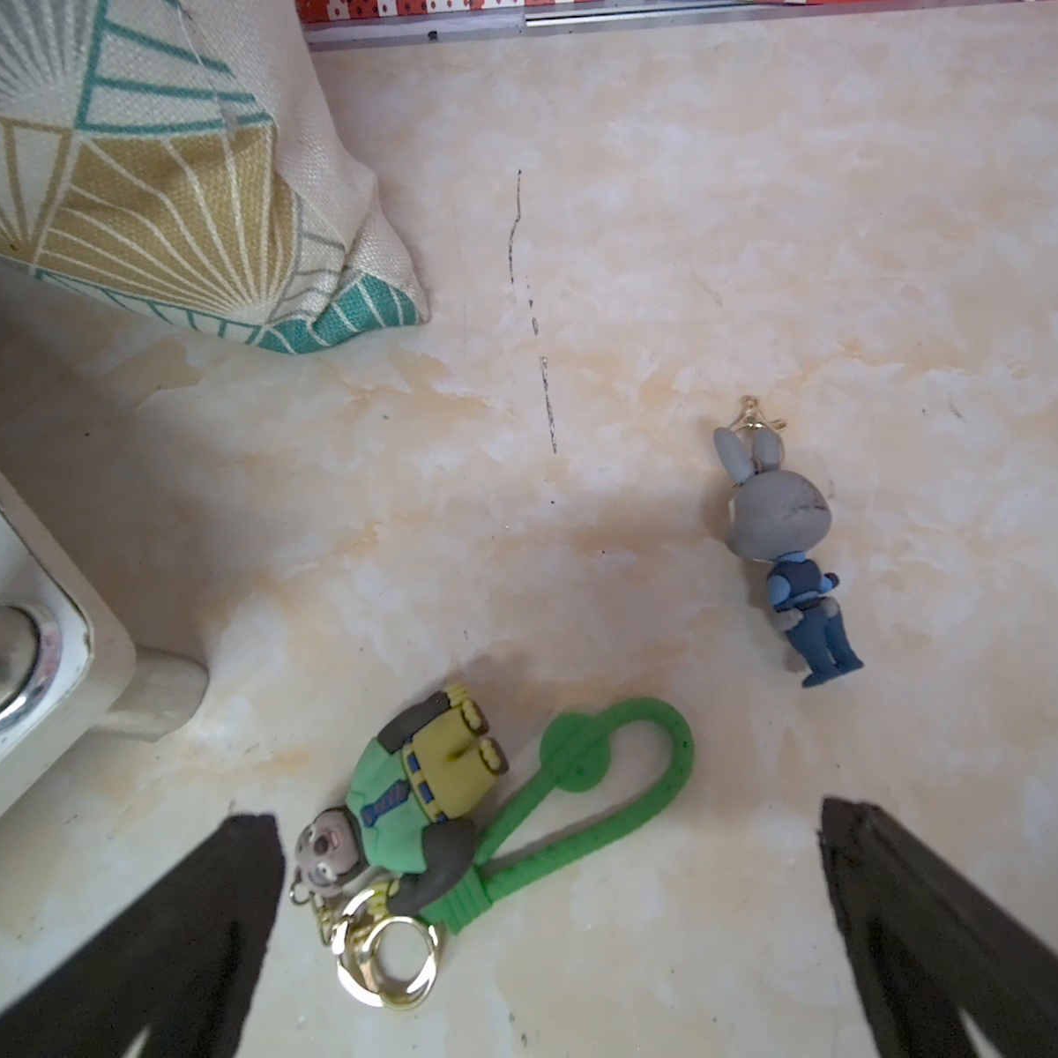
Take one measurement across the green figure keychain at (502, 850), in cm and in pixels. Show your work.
Real size ≈ 12.1 cm
Opposite edges: (332, 953), (691, 738)
Size in the image = √((691 - 332)² + (953 - 738)²) = 418 px
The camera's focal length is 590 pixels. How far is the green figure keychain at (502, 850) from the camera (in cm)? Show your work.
Depth = focal length × real size / size in the image = 590 × 12.1 / 418 = 17.1 cm
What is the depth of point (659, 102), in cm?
31.0
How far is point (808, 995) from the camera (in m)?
0.166
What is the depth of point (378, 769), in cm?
17.7
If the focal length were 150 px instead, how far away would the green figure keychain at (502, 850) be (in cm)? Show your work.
Depth = focal length × real size / size in the image = 150 × 12.1 / 418 = 4.3 cm
